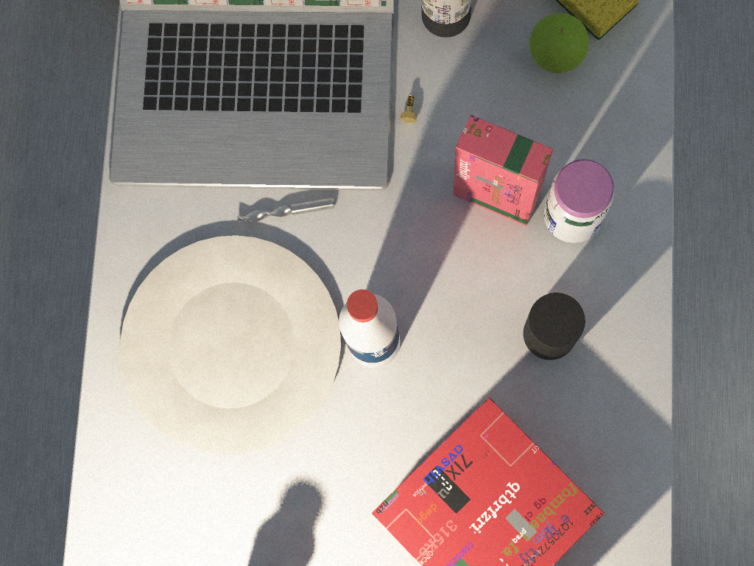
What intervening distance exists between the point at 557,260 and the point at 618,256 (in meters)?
0.071

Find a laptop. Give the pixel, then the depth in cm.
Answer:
(254, 94), 148.1 cm

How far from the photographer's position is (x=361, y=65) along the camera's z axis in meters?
1.482

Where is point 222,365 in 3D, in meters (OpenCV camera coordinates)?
(-0.178, 0.095, 1.425)

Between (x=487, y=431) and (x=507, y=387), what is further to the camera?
(x=507, y=387)

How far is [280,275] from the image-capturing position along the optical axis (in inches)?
56.54

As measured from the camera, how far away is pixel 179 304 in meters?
1.440

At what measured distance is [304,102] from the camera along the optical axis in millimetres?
1476

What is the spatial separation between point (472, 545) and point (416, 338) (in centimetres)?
25.4

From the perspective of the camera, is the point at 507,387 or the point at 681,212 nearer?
the point at 507,387

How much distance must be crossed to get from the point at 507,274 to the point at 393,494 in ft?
0.976

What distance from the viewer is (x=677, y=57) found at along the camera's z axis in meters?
2.445

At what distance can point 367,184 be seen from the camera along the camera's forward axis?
1.452 m

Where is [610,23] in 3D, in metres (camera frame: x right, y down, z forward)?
(0.278, -0.307, 1.465)

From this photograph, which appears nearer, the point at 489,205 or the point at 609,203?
the point at 609,203

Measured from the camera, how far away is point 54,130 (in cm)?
247.9

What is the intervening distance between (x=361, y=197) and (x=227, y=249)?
0.169 m

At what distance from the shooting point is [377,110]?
57.90 inches
